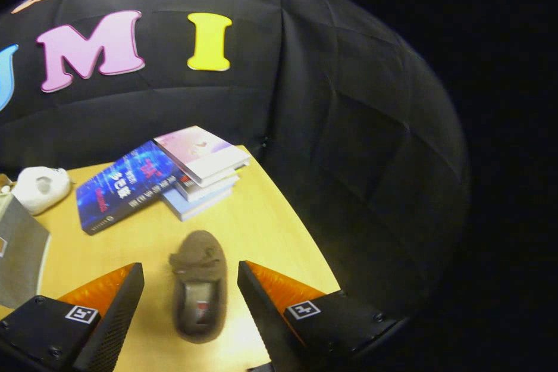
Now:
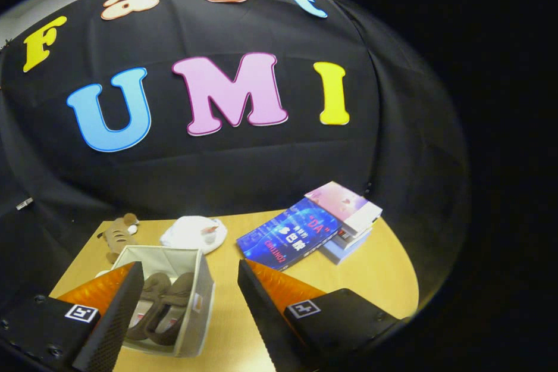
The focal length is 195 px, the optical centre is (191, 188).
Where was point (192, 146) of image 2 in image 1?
[49, 102]
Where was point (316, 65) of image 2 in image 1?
[191, 15]
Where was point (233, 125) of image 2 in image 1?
[84, 77]
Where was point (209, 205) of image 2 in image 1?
[70, 160]
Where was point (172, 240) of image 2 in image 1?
[16, 193]
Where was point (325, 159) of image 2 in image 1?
[196, 105]
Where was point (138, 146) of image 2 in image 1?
[4, 110]
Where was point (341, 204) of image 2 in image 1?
[193, 147]
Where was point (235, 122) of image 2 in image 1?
[85, 74]
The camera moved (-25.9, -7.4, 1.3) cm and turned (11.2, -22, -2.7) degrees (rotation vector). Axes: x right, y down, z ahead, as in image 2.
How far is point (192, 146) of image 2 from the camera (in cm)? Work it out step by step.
In image 1: (49, 102)
Lens distortion: too large to triangulate
Depth by eye ≈ 66.4 cm
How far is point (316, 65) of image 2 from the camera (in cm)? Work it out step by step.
In image 1: (191, 15)
Lens distortion: too large to triangulate
Depth by eye ≈ 45.4 cm
